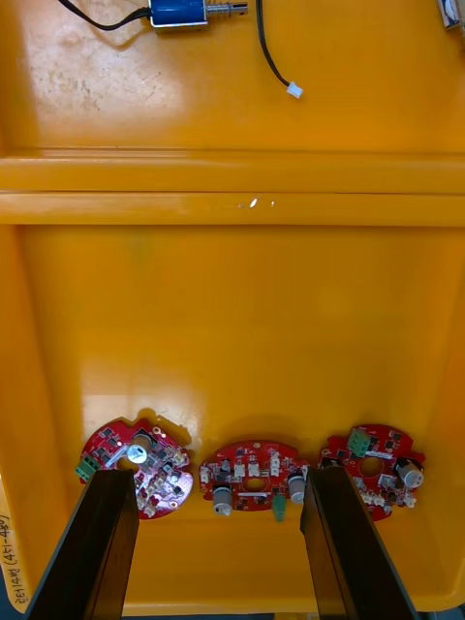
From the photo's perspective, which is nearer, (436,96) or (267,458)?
(436,96)

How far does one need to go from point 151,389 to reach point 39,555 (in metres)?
0.146

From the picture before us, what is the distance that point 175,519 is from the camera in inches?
13.12

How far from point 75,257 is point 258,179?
13.9cm

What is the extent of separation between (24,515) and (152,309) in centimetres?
16.6

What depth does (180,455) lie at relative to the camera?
0.961ft

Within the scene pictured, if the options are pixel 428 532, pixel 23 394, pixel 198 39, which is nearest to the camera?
pixel 198 39

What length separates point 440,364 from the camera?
28.6 centimetres

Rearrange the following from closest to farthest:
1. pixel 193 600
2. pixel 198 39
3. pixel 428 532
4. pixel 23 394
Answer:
pixel 198 39, pixel 23 394, pixel 193 600, pixel 428 532

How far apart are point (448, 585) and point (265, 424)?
0.179 m

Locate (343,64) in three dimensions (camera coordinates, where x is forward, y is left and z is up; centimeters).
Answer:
(21.7, -6.9, 13.6)

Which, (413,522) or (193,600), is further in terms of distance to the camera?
(413,522)

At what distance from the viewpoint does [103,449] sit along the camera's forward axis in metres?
0.300

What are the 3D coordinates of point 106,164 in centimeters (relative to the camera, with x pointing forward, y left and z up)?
(17.3, 5.4, 6.2)

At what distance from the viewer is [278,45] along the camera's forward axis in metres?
0.213

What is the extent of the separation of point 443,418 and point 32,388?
1.009ft

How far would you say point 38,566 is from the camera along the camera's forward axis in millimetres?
276

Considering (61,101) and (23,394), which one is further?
(23,394)

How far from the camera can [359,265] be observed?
0.258 m

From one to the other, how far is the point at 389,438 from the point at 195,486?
16.5 centimetres

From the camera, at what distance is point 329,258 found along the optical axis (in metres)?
0.256

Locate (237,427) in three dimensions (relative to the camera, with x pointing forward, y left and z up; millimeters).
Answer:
(301, -11, -101)

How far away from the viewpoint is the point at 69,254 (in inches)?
9.85
